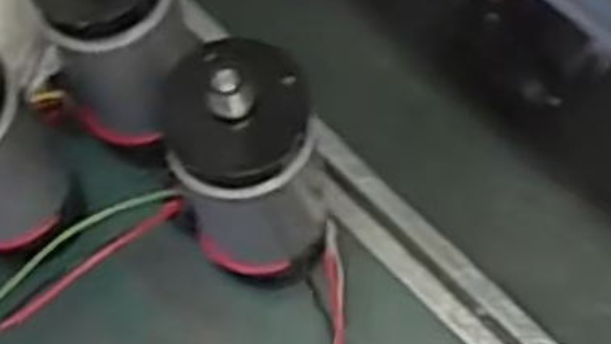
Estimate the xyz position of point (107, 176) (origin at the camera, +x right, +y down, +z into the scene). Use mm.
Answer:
(-139, 3, 821)

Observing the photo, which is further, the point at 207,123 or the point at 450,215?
the point at 450,215

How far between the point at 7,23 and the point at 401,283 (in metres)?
0.31

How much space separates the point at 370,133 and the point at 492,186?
92 mm

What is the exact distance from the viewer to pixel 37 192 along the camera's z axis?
29.56 inches

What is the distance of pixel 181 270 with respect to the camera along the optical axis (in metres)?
0.77

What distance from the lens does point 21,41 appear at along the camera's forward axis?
0.76 meters

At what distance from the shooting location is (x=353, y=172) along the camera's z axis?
0.81 m

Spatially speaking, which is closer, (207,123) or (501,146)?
(207,123)

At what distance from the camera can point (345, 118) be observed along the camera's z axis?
0.83 metres

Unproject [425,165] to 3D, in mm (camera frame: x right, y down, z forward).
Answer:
(84, -5, 819)

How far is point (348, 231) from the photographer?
784mm

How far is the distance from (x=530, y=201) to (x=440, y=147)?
7.2cm

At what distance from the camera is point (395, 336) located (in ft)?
2.55

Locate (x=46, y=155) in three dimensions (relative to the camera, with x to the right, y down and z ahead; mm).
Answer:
(-164, -10, 742)

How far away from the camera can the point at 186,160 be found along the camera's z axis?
61.3 centimetres

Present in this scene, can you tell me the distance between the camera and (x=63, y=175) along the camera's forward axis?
0.76 m

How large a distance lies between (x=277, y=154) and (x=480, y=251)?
249 millimetres

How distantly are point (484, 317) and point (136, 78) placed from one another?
0.27 meters

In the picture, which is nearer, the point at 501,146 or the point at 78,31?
the point at 78,31

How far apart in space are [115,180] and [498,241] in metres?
0.27
